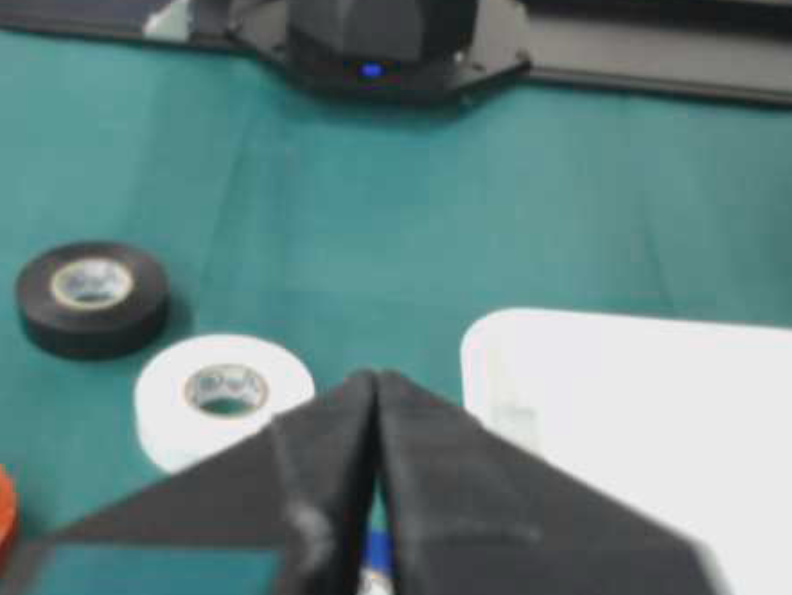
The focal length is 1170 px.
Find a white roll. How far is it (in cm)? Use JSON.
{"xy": [211, 392], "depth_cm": 51.2}
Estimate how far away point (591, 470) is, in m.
0.503
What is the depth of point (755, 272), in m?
0.641
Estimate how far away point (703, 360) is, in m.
0.529
